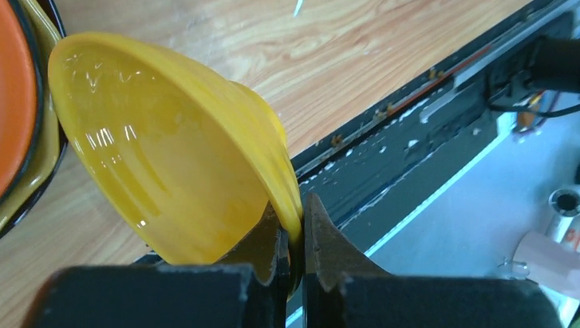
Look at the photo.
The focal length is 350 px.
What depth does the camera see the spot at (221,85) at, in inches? 4.4 in, roughly.
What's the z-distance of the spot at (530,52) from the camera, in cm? 40.6 cm.
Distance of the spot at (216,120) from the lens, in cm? I'd estimate 9.6 cm.
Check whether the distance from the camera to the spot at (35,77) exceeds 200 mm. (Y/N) N
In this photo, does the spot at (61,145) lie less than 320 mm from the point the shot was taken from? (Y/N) Y
